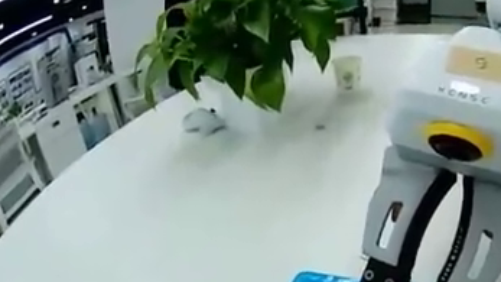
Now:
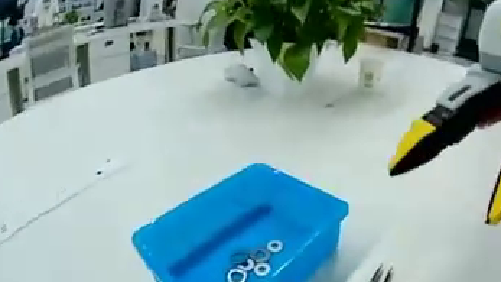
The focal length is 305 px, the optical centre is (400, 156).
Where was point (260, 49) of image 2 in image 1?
[218, 86]
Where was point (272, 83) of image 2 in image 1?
[242, 120]
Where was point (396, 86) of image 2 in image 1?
[376, 78]
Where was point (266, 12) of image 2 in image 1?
[211, 39]
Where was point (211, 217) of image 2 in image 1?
out of view
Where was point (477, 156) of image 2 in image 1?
out of view
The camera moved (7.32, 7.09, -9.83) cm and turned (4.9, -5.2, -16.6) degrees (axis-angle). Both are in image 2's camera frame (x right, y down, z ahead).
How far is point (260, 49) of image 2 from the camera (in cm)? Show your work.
Match in image 1: (218, 86)
Lens distortion: too large to triangulate
Depth ~ 62.0 cm
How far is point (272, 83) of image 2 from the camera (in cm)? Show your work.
Match in image 1: (242, 120)
Lens distortion: too large to triangulate
Depth ~ 67.2 cm
